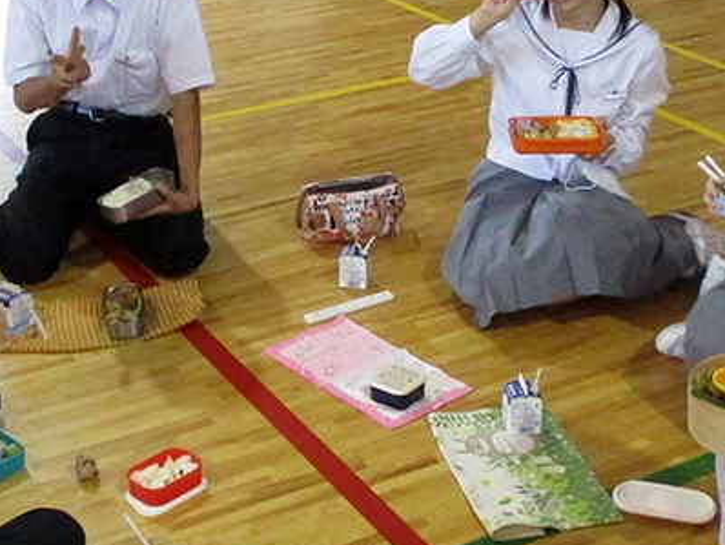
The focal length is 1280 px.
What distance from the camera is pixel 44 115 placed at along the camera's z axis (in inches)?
174

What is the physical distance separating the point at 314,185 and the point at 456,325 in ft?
2.82

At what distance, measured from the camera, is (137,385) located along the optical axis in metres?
3.60

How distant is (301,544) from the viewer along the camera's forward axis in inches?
116

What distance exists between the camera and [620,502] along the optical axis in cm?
303

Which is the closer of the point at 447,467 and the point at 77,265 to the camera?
the point at 447,467

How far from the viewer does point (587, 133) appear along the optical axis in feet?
12.3

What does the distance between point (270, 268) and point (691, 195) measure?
1542 millimetres

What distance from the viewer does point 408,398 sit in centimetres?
340

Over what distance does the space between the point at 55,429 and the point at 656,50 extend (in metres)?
2.06

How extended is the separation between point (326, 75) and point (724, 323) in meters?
3.05

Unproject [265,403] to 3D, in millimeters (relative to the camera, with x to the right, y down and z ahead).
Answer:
(-266, 357, 3489)

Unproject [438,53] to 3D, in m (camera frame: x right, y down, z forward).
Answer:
(0.23, -0.66, 3.88)

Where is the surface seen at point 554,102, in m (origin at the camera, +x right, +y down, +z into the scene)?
(0.58, -0.51, 3.89)

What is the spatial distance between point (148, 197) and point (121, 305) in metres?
0.39

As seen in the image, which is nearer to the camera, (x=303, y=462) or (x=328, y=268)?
(x=303, y=462)

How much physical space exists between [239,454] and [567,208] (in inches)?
48.2

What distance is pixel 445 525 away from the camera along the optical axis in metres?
3.00

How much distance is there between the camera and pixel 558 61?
3.87 metres

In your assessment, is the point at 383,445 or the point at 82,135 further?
the point at 82,135

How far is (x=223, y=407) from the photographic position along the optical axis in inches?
137
